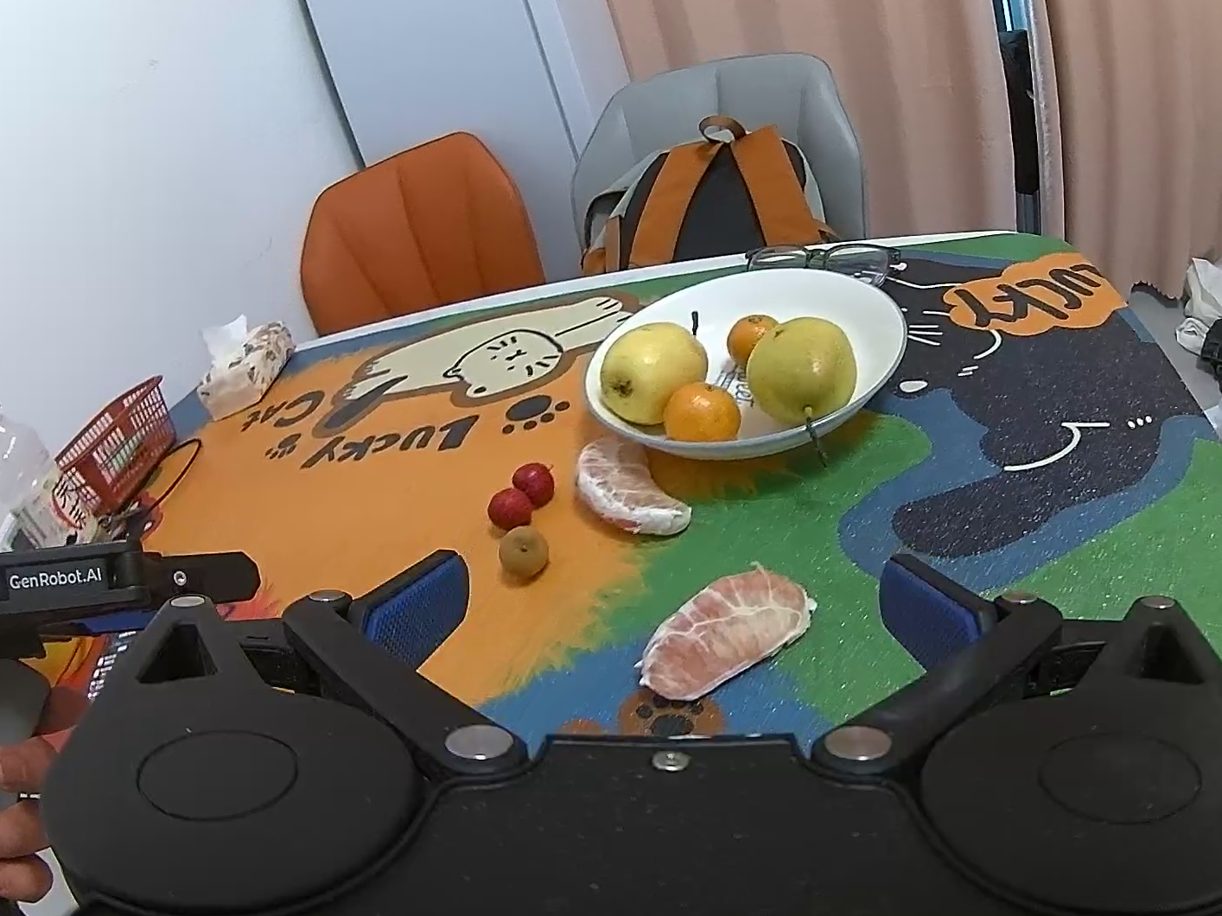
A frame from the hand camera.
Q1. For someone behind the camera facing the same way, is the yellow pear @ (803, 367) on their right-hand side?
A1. Yes.

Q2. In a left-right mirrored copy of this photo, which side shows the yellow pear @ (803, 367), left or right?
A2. Left.

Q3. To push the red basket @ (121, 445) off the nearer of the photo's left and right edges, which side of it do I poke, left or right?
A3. Right.

